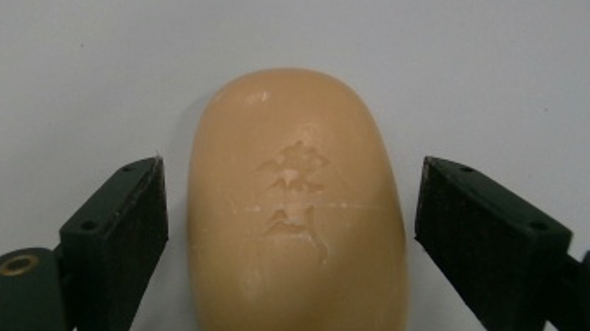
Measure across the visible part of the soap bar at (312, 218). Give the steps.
Actual size: about 5.0 cm
Opposite edges: (188, 218), (401, 218)
Size in the image = 401 - 188 = 213 px
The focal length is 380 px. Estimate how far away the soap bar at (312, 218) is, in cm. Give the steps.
Distance from the camera = focal length * actual size / size in the image = 380 * 5.0 / 213 = 8.9 cm
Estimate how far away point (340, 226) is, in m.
0.10
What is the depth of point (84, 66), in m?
0.14
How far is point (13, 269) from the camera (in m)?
0.06
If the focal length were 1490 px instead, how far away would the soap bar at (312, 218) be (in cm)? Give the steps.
Distance from the camera = focal length * actual size / size in the image = 1490 * 5.0 / 213 = 35.0 cm
